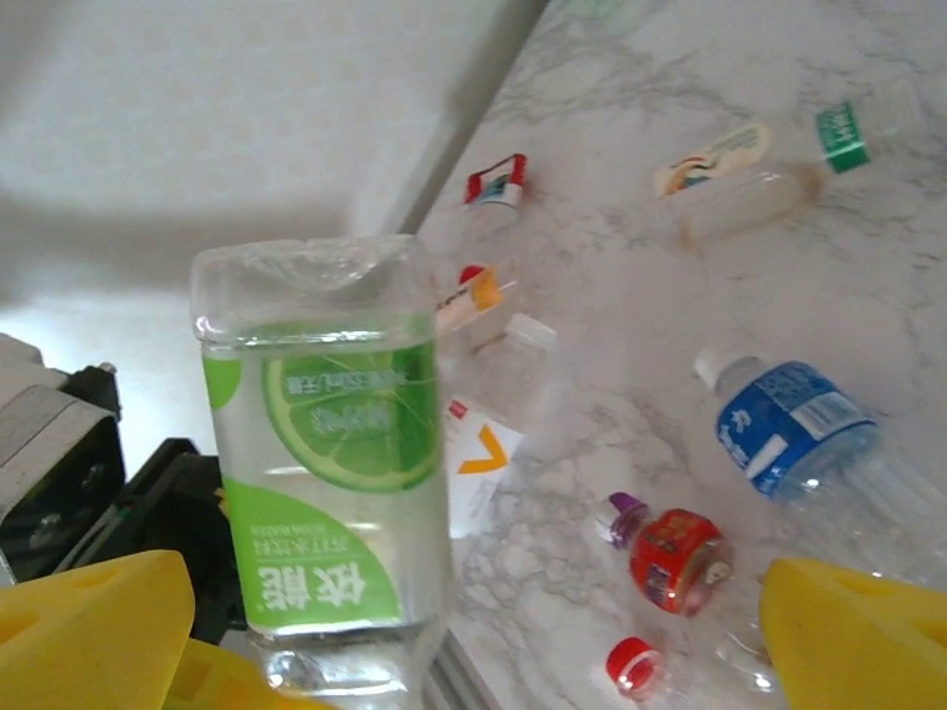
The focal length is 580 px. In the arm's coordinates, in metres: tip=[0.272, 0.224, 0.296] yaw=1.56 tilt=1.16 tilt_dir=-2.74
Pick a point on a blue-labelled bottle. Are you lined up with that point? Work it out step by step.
Blue-labelled bottle: at (792, 429)
Where the gripper would land, going straight down: (901, 681)
Gap right in the picture ≈ 0.004 m
Gap up in the picture ≈ 0.103 m
Picture right, in the arm's axes = (cos(yaw), sin(yaw)) = (cos(1.56), sin(1.56)) = (0.011, 1.000)
Picture up, in the arm's axes = (-sin(yaw), cos(yaw)) = (-1.000, 0.011)
Move = gap right × picture right + gap up × picture up = 0.004 × (0.011, 1.000) + 0.103 × (-1.000, 0.011) = (-0.103, 0.005) m
Target = tip + move = (0.272, 0.224) + (-0.103, 0.005) = (0.169, 0.229) m
Length of the move = √((-0.103)² + 0.005²) = 0.103 m
Lined up (within 0.02 m)? 0.103 ≥ 0.02, so no
